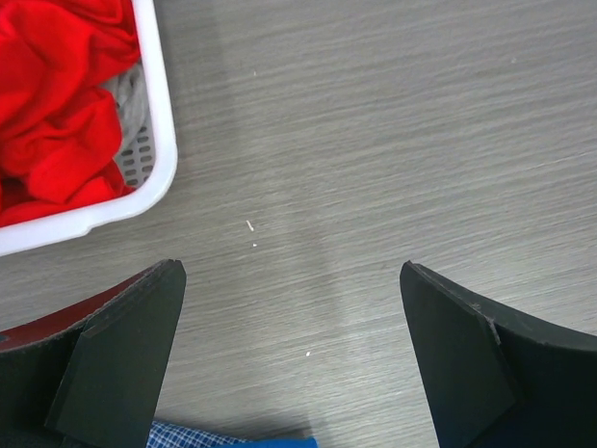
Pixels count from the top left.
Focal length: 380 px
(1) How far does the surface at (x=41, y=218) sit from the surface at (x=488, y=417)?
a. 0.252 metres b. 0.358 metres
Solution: a
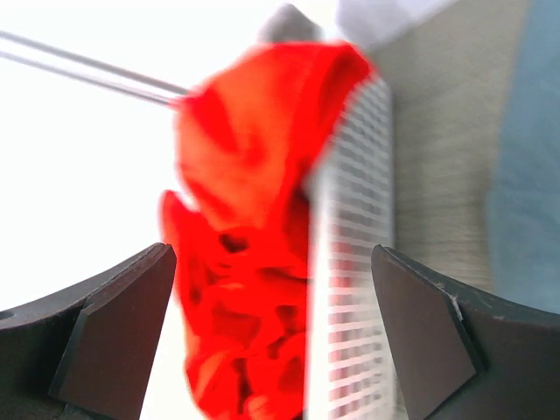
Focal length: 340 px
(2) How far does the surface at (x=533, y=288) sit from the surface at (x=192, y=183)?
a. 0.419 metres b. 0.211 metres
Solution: b
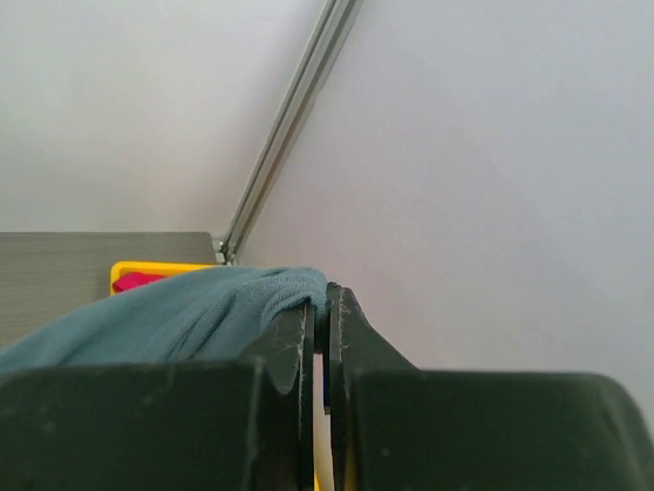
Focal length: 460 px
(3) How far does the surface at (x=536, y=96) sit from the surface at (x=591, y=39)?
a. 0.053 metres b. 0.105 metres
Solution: a
